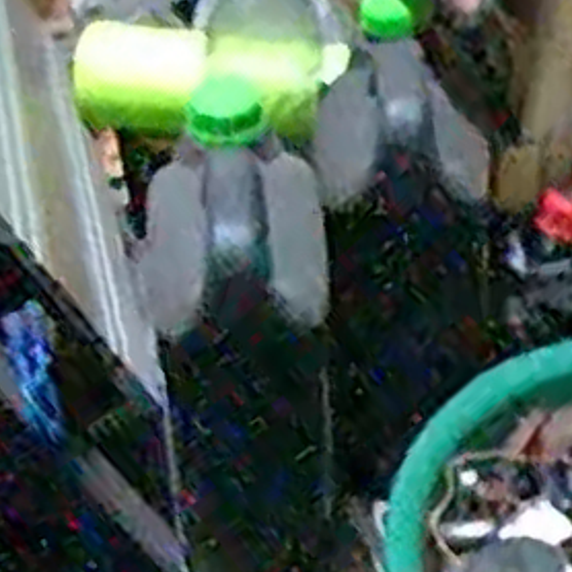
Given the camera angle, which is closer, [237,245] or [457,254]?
[237,245]

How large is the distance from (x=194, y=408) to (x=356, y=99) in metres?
0.245

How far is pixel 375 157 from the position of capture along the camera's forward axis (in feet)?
2.796

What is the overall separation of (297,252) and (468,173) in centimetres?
13.1

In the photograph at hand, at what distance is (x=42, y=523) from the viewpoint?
3.114 feet

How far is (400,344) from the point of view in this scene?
949 millimetres

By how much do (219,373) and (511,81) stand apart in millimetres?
276

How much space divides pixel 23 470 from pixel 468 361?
337 millimetres

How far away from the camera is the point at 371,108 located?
2.788 feet

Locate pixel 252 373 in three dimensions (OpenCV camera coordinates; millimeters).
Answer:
(-24, 63, 924)

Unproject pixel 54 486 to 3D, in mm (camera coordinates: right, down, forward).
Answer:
(-171, 148, 934)

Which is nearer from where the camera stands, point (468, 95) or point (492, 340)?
point (468, 95)

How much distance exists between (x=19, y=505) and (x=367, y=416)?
268 mm

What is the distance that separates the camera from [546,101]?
35.91 inches

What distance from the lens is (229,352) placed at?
0.902m

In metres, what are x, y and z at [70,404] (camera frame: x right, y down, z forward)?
(-0.149, 0.081, 0.880)

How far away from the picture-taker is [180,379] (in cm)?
90.4

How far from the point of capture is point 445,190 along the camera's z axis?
90.2 centimetres

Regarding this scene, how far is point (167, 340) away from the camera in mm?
878

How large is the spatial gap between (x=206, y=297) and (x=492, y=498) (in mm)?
233
